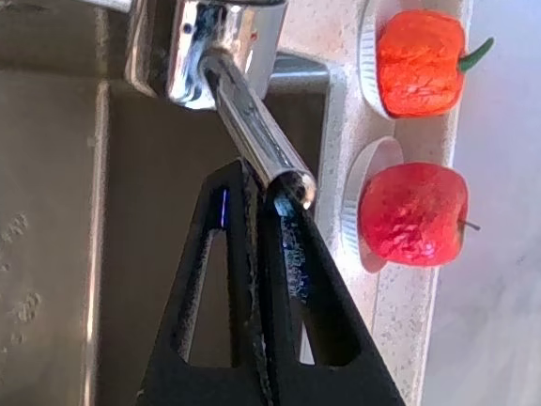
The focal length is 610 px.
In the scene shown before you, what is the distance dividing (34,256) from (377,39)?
317mm

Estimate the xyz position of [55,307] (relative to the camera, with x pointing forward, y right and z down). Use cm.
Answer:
(50.5, -18.5, 9.0)

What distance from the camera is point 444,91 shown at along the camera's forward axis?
1.533ft

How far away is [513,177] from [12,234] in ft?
1.31

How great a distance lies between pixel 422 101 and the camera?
474mm

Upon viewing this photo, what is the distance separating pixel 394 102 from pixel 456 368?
23.3 cm

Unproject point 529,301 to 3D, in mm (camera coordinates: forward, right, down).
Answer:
(514, 201, 78)

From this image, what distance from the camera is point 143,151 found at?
1.707ft

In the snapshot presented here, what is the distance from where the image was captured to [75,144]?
51.2 cm

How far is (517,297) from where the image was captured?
0.52 metres

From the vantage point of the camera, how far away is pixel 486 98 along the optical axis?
0.52 meters

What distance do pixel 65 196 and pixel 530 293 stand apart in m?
0.39

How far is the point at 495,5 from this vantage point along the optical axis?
1.706 ft

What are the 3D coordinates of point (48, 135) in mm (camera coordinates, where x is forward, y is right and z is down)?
(484, -183, -56)

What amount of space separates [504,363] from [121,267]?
329 millimetres

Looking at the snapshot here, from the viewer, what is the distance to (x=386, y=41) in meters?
0.47

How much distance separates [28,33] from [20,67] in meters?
0.15

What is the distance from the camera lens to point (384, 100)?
0.48 metres
